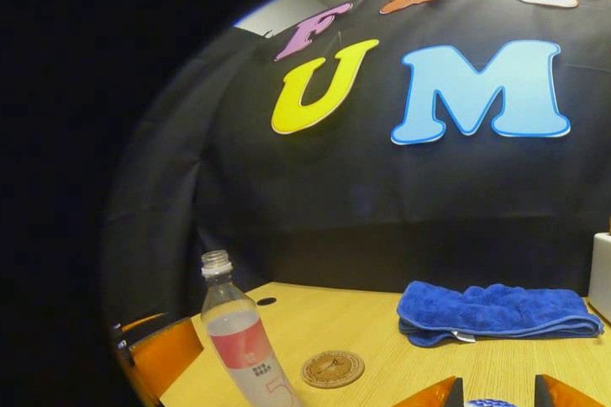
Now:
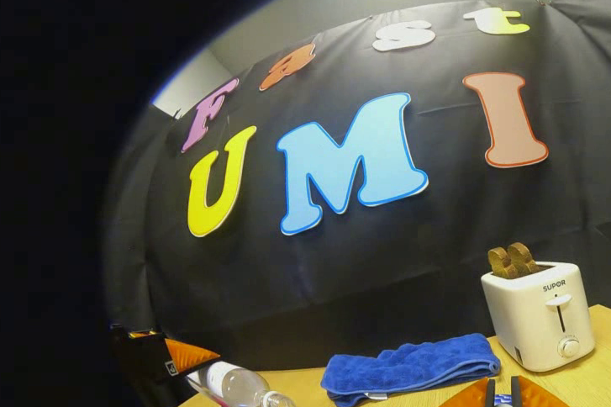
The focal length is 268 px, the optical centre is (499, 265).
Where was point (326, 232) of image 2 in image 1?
[443, 150]
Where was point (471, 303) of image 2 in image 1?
[572, 258]
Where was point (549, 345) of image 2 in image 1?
out of view
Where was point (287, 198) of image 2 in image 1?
[406, 109]
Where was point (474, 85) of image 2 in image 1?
out of view
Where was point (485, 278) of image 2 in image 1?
[602, 237]
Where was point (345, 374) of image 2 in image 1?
[427, 305]
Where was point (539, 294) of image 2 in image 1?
out of view
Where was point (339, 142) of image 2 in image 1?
[478, 69]
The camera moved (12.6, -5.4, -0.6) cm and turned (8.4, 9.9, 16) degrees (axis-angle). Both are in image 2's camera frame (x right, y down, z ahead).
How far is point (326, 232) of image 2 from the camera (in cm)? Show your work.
Match in image 1: (443, 150)
Lens distortion: too large to triangulate
Estimated depth ≈ 50.8 cm
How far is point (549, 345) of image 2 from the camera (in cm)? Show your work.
Match in image 1: out of view, so can't triangulate
Estimated depth ≈ 36.5 cm
